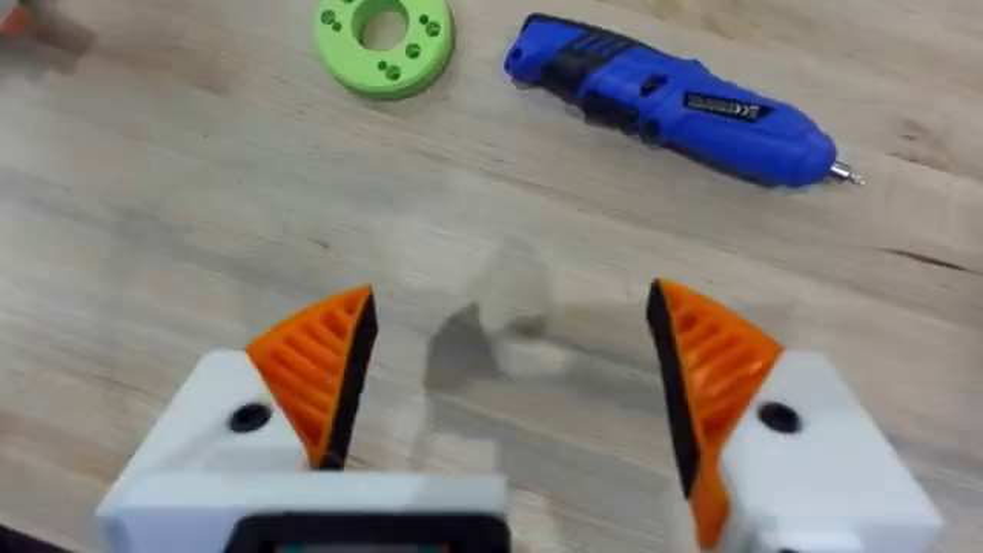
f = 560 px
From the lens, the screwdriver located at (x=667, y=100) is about 33 cm away.
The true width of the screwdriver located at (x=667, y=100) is 5 cm.
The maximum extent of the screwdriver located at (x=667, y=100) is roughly 23 cm.
